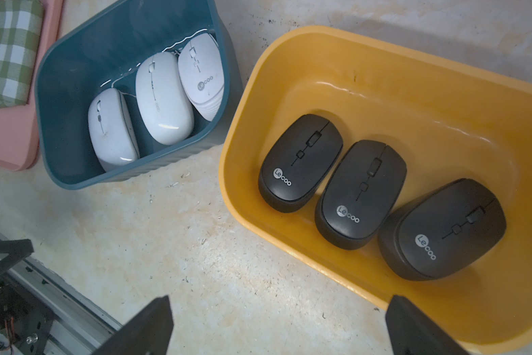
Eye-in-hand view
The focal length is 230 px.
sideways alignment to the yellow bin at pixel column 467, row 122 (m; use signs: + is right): +0.16
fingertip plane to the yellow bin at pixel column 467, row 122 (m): 0.13
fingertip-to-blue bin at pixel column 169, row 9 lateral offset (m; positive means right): -0.12
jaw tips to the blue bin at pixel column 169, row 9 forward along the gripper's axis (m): 0.23
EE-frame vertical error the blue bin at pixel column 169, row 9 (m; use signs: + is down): -0.12
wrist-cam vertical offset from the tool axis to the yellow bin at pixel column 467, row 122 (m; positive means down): -0.03
